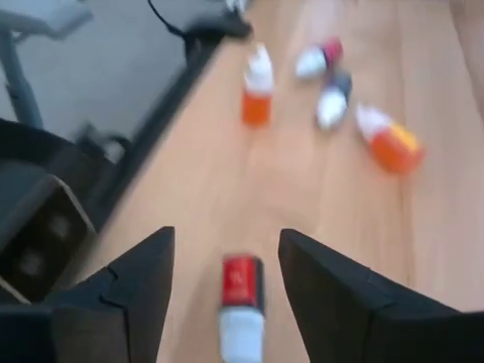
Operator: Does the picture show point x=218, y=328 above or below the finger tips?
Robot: below
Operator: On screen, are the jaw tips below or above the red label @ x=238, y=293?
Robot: above
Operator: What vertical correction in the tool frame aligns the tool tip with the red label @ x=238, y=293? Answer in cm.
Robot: 3.1 centimeters down
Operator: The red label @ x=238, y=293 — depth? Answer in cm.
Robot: 13.0 centimeters
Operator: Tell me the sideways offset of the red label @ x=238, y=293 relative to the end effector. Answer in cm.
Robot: 0.3 centimeters right
